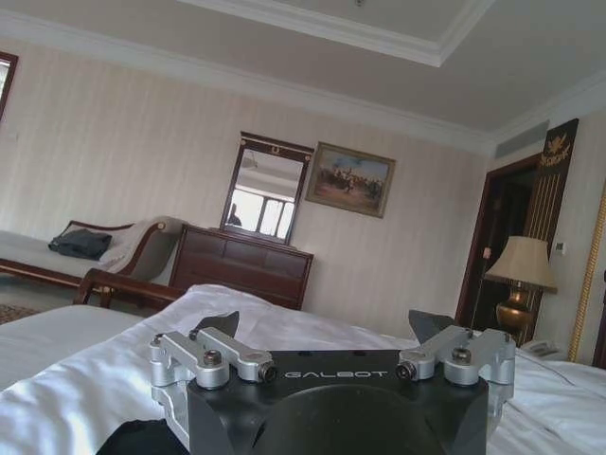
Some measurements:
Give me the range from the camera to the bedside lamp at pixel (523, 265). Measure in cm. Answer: 238.0 centimetres
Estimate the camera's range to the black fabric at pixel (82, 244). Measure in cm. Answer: 307.8 centimetres
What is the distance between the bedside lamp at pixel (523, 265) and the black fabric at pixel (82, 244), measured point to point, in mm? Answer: 3317 millimetres
